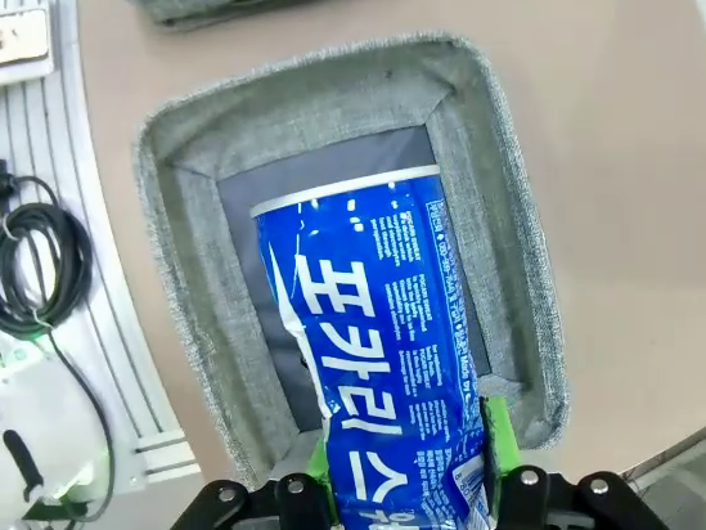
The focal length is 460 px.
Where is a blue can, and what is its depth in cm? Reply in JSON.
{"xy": [359, 254], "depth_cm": 9.6}
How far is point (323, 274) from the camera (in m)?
0.098
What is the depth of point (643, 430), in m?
0.411
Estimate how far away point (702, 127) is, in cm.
37.8
